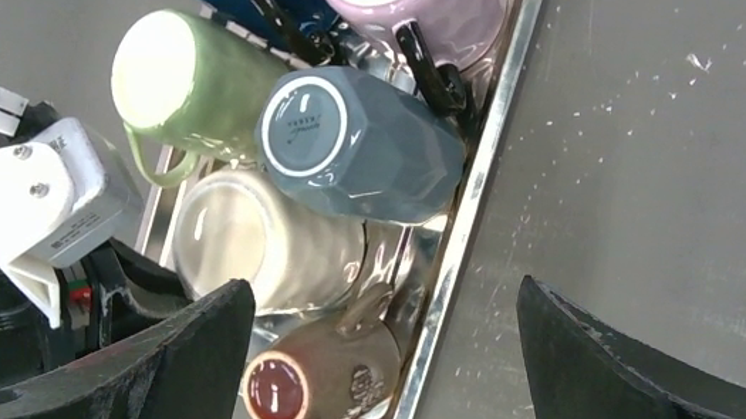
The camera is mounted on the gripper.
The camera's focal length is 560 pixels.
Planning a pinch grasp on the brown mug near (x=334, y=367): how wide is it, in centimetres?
About 5.9 cm across.

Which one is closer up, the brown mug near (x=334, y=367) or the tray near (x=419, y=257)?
Going with the brown mug.

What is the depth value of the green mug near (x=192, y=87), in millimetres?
Maybe 322 mm.

